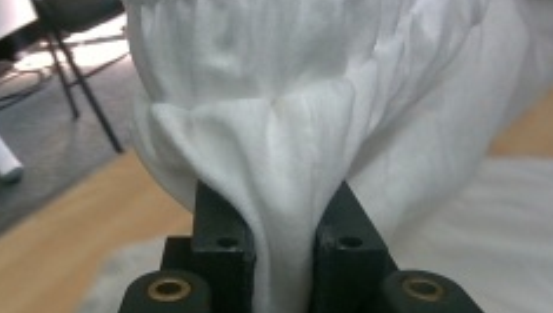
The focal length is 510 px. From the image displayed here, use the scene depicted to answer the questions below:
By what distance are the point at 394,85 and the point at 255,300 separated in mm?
55

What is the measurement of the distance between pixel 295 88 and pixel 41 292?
0.35 m

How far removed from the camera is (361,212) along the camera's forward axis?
92mm

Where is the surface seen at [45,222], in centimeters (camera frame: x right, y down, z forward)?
(-20.4, 5.8, 42.8)

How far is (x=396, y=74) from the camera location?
0.12 m

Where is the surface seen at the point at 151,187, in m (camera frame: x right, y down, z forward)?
(-0.110, 0.027, 0.439)

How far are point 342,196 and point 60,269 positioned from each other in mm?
350

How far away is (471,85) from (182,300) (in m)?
0.12

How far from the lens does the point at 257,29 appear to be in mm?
96

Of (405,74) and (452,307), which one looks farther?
(405,74)

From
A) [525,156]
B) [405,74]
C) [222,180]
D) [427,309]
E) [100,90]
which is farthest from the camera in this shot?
[100,90]

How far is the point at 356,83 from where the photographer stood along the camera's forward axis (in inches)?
4.11

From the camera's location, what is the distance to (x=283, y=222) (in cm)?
8.7

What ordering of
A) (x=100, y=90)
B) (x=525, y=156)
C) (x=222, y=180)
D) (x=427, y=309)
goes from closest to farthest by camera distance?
(x=427, y=309), (x=222, y=180), (x=525, y=156), (x=100, y=90)

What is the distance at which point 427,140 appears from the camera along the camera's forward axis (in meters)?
0.14

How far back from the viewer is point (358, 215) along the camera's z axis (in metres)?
0.09

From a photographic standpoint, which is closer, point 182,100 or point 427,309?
point 427,309

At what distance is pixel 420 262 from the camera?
33.8 cm

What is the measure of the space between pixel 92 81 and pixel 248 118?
1904 millimetres

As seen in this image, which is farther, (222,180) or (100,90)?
(100,90)

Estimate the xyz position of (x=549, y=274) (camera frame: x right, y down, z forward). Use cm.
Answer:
(16.2, 7.1, 31.9)

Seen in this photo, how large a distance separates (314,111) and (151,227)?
33.1 cm

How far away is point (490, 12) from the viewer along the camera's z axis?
166mm
